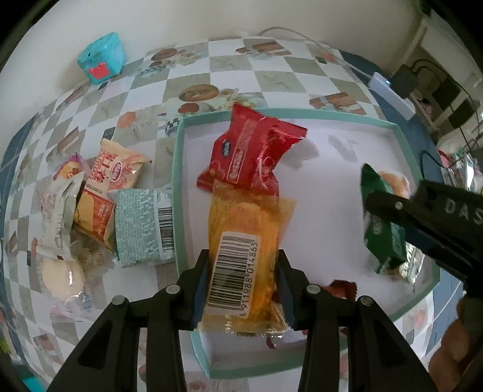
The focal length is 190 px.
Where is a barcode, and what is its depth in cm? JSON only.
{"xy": [232, 285], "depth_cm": 9.4}
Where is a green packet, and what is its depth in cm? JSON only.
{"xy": [145, 240], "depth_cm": 12.5}
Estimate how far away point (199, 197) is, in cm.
16.4
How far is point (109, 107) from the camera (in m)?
0.204
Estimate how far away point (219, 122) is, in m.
0.171
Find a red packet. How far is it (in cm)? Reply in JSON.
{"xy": [245, 154], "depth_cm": 13.1}
